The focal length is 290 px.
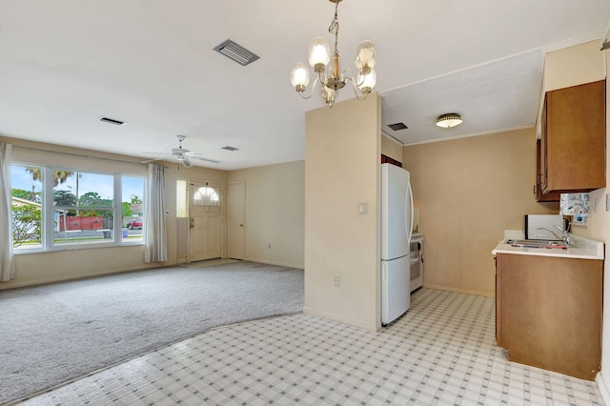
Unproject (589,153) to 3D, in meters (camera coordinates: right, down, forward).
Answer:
(2.04, -0.35, 2.08)

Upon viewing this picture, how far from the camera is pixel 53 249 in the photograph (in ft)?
17.1

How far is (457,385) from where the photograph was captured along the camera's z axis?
6.70 feet

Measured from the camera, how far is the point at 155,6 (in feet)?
5.93

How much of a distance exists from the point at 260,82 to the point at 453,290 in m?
4.14

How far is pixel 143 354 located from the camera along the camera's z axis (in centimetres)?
250

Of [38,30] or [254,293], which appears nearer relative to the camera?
[38,30]

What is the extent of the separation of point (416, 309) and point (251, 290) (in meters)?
2.48

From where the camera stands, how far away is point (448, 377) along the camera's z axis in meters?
2.14

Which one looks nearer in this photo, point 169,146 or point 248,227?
point 169,146

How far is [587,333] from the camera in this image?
2107 mm

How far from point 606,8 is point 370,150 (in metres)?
1.86

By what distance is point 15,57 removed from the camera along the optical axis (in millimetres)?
2381

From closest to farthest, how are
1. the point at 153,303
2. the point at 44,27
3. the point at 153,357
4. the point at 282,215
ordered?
the point at 44,27, the point at 153,357, the point at 153,303, the point at 282,215

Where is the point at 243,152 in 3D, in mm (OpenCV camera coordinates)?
(-1273, -1056, 6012)

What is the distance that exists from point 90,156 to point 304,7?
18.8ft

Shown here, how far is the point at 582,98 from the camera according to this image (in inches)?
83.4

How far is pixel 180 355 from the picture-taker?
8.18 ft

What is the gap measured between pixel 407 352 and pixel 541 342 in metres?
1.01

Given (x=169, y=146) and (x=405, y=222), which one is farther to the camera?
(x=169, y=146)

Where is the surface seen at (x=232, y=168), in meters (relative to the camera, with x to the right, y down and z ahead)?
(-2.01, -0.96, 8.01)

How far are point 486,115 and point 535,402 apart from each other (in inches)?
124

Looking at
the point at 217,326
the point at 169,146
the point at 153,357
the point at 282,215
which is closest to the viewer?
the point at 153,357
